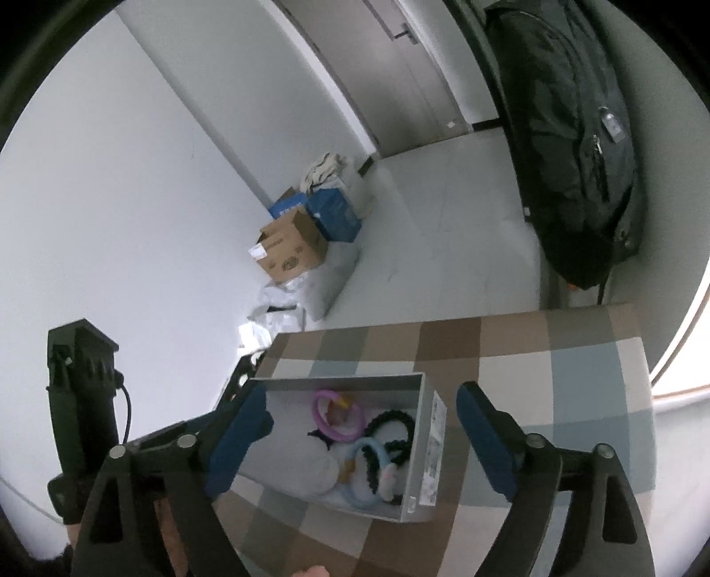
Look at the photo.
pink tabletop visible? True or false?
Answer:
false
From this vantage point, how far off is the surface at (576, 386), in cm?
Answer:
15.4 cm
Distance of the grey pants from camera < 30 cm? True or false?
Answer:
No grey pants in view, so I can't say.
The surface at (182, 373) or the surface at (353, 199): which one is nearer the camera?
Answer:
the surface at (182, 373)
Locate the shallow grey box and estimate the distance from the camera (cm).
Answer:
(428, 448), 15.6 cm
